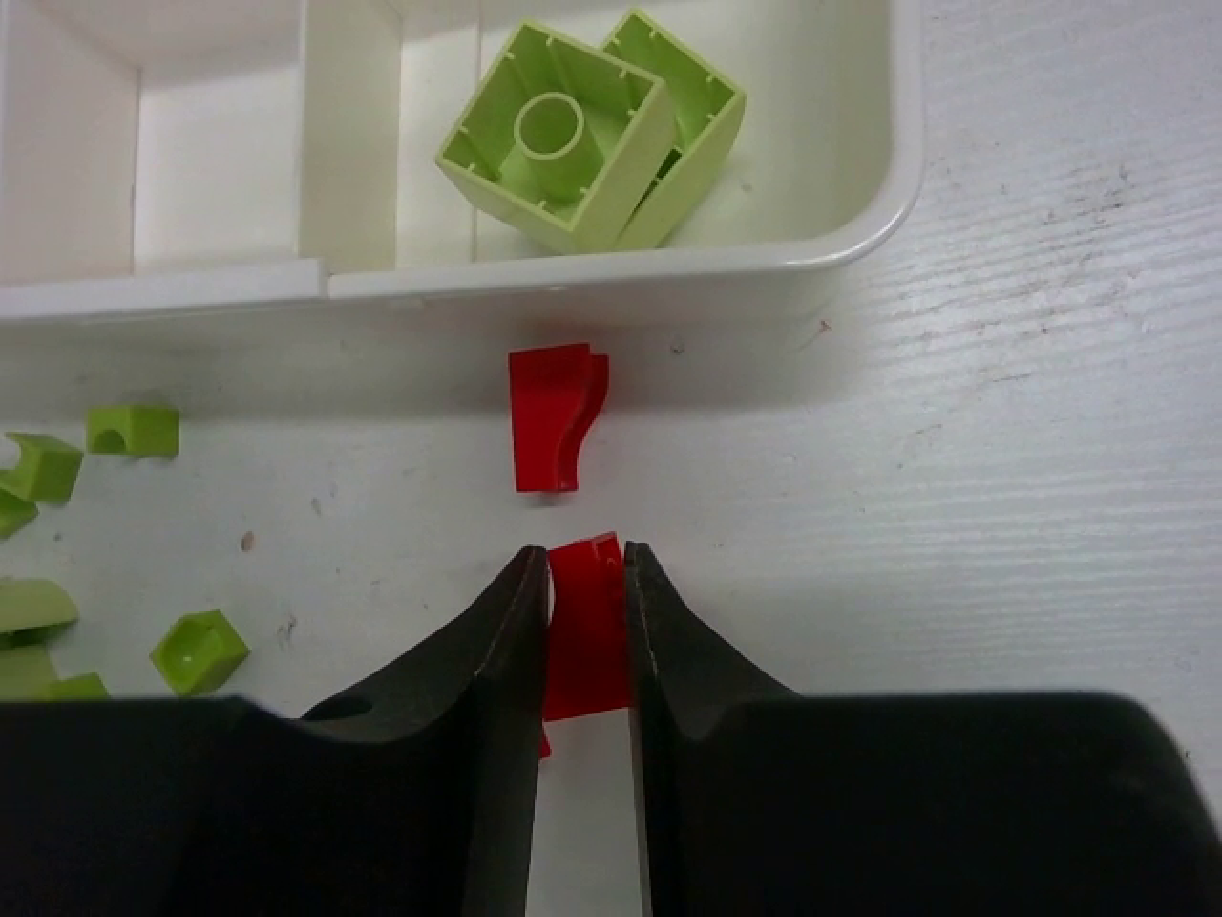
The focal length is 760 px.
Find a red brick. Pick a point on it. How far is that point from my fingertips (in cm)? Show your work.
Where the fingertips would meet: pixel (588, 561), depth: about 14.9 cm
Red brick: pixel (583, 652), depth: about 14.6 cm
Forward = object depth - fingertip depth = 14.6 - 14.9 = -0.3 cm
Right of the fingertips: about -0.1 cm
Down from the fingertips: about 1.7 cm
Straight-line distance = sqrt(forward^2 + right^2 + down^2) = sqrt((-0.3)^2 + (-0.1)^2 + 1.7^2) = 1.7 cm
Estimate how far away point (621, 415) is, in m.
0.178
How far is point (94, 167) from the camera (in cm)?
20.2
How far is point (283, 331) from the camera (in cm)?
18.6
